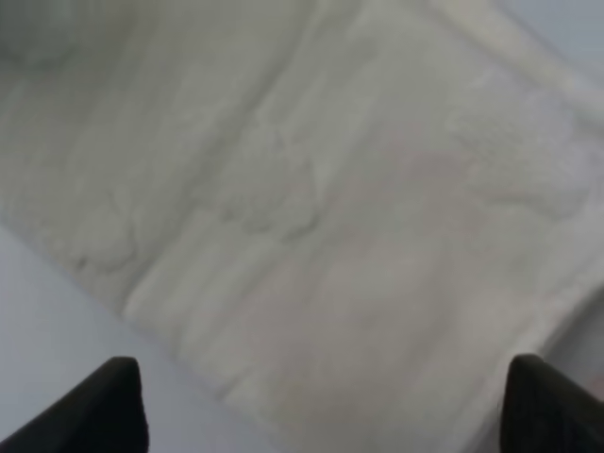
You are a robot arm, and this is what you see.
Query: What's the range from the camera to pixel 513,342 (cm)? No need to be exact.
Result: Somewhere near 16 cm.
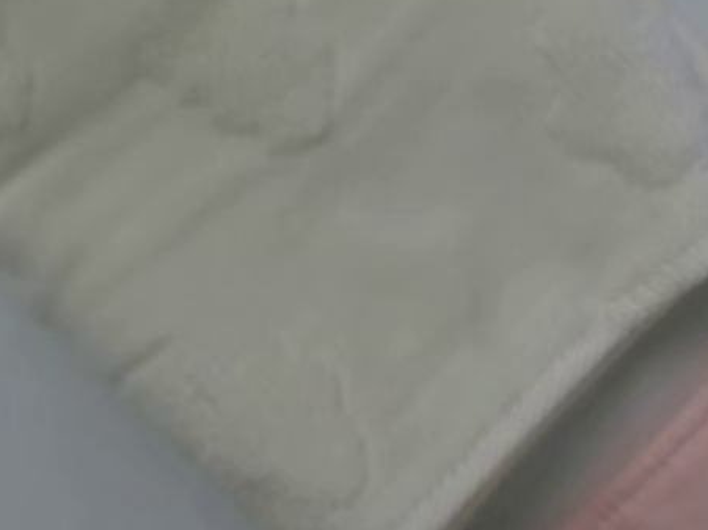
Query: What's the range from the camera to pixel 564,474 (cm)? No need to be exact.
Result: Somewhere near 20 cm.
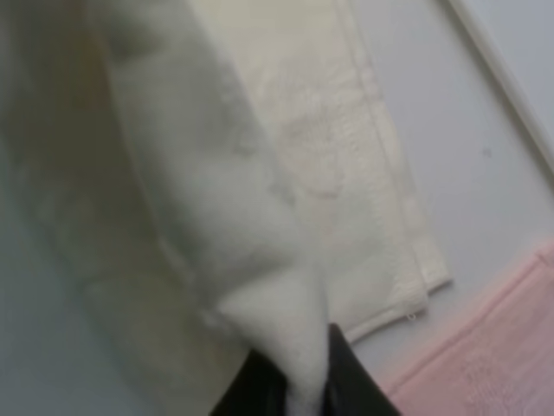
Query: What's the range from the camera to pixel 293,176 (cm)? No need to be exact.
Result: Somewhere near 20 cm.
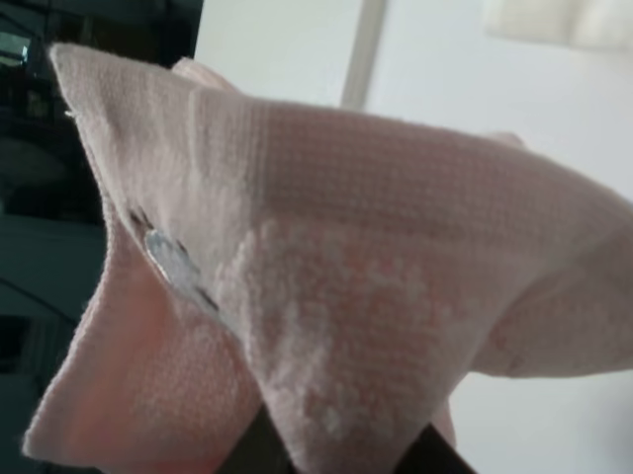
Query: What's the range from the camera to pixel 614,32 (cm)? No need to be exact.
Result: Somewhere near 24 cm.
